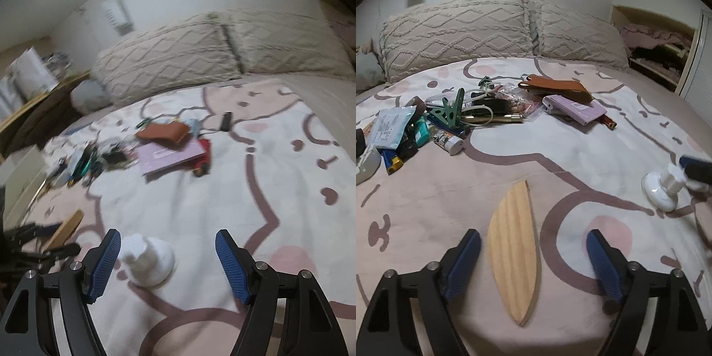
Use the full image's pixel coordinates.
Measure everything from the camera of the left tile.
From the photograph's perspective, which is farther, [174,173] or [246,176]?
[174,173]

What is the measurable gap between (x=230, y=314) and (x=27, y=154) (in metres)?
0.557

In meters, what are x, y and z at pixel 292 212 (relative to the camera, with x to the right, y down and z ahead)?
(0.112, 0.031, 0.136)

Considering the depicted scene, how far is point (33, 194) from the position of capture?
356mm

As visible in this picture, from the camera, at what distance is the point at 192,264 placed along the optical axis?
0.449ft

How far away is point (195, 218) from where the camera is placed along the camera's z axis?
0.175m

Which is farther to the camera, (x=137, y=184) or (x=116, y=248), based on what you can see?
(x=137, y=184)

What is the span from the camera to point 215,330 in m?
0.086

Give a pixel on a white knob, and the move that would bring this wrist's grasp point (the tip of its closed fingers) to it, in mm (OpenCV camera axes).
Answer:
(149,260), offset (-17, 22, -1)

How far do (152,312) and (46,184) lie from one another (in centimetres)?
45.7

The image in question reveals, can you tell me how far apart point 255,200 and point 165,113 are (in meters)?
0.344

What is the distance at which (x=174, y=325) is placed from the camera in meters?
0.097

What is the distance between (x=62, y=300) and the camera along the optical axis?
0.143 feet

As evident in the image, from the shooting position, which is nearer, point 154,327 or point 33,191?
point 154,327

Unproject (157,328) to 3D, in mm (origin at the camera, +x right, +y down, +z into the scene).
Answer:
(-15, 122, 97)

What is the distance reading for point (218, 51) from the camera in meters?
0.591

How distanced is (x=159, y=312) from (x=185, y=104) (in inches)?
17.15

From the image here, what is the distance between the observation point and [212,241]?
0.487ft
